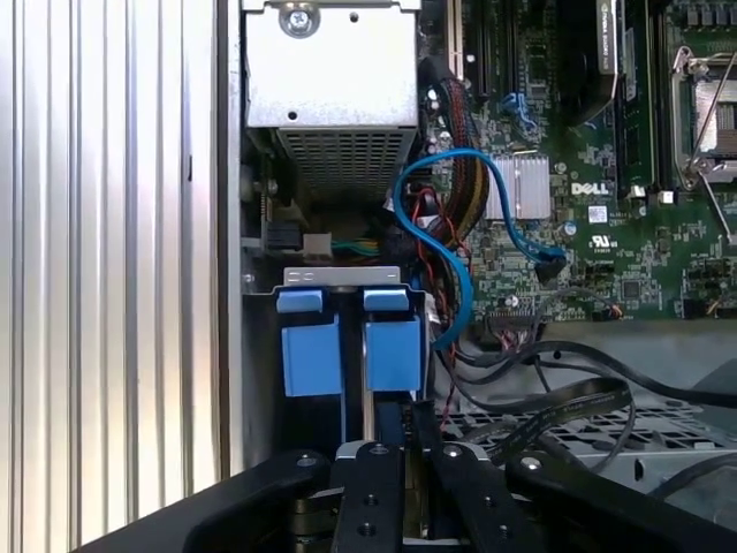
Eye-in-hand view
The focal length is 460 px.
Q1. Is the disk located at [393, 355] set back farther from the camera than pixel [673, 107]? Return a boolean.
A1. False

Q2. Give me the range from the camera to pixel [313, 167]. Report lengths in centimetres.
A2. 21.3

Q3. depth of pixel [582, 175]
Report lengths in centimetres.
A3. 31.5

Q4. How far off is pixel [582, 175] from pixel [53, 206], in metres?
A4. 0.371

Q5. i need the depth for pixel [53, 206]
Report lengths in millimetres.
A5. 318

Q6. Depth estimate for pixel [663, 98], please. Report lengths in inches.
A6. 12.3

